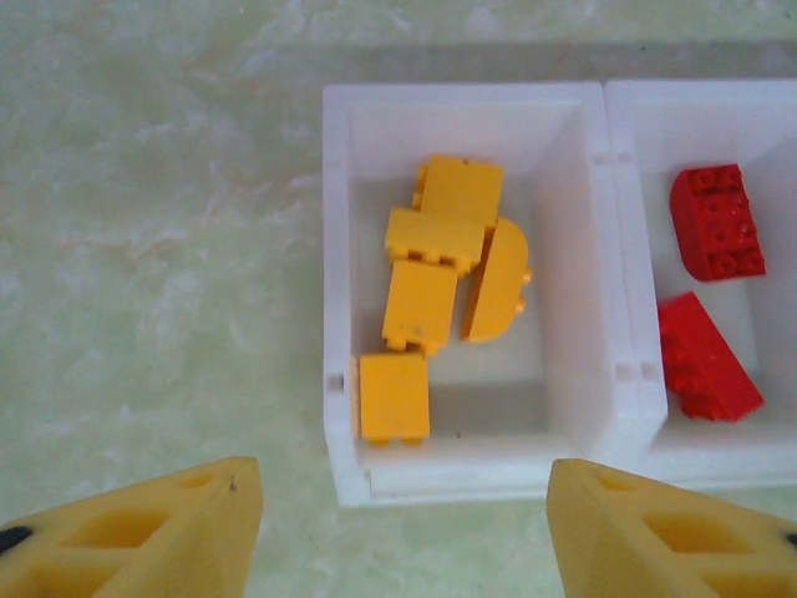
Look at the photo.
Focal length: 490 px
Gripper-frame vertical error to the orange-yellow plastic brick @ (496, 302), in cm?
It's 4.5 centimeters down.

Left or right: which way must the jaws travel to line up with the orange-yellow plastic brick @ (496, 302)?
Looks like right.

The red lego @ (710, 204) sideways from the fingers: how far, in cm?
16.3 centimeters to the right, approximately.

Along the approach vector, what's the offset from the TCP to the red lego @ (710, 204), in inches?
Around 7.3 inches to go.

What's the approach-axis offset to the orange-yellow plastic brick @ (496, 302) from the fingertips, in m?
About 0.140 meters.

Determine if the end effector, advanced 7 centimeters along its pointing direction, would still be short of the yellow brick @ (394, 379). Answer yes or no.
Yes

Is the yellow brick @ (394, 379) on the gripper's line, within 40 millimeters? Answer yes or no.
No

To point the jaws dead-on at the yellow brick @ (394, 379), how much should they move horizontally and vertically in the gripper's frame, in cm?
It's 0.5 centimeters to the left and 7.3 centimeters down in the gripper's frame.

